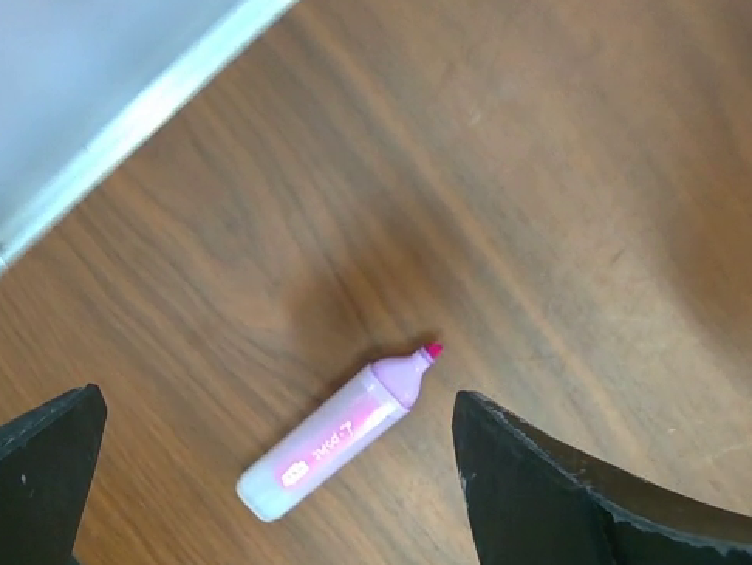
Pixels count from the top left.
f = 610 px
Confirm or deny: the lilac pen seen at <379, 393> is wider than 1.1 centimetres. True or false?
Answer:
true
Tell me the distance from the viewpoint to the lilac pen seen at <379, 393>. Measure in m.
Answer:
roughly 0.230 metres
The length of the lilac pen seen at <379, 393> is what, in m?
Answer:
roughly 0.102 metres
